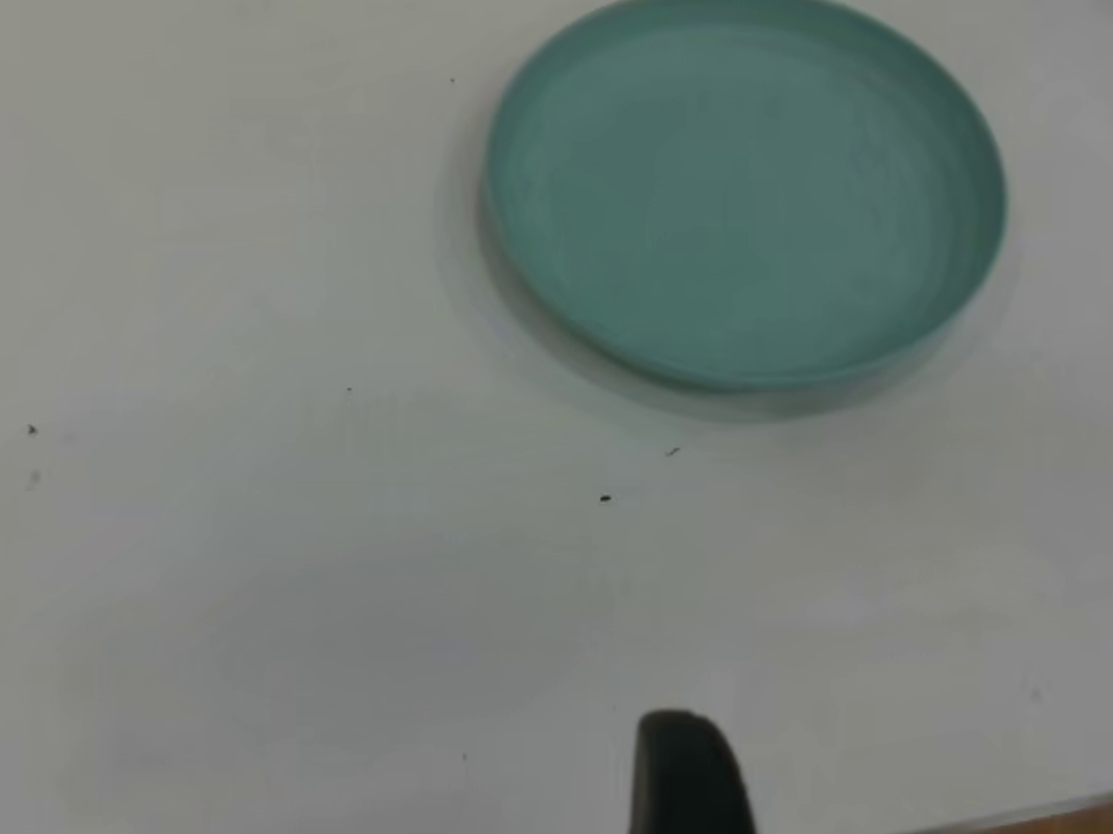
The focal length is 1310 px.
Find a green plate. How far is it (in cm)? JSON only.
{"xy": [745, 189], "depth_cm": 52.8}
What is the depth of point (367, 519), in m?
0.467
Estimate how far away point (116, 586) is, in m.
0.456
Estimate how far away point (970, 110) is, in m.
0.524
